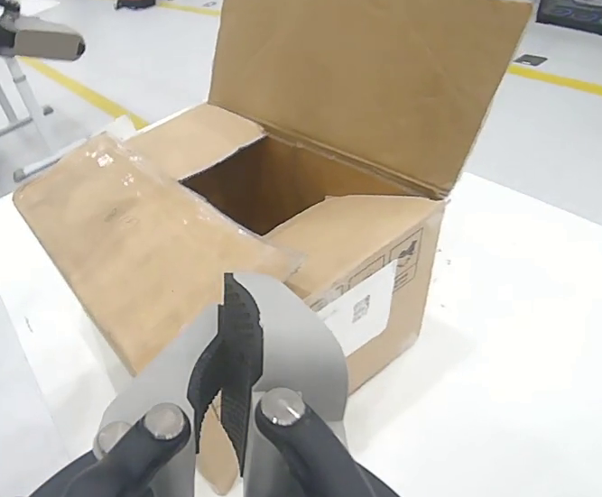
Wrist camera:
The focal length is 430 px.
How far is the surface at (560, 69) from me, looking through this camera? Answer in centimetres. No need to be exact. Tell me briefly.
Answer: From the viewpoint of this photo, the surface at (560, 69) is 228 centimeters away.
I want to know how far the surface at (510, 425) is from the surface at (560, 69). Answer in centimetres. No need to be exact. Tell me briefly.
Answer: Measured point to point, the surface at (510, 425) and the surface at (560, 69) are 239 centimeters apart.
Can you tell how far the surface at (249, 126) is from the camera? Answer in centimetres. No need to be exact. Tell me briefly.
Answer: In camera coordinates, the surface at (249, 126) has a depth of 44 centimeters.
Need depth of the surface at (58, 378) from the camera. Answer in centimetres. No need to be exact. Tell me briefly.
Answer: The distance from the camera to the surface at (58, 378) is 42 centimeters.
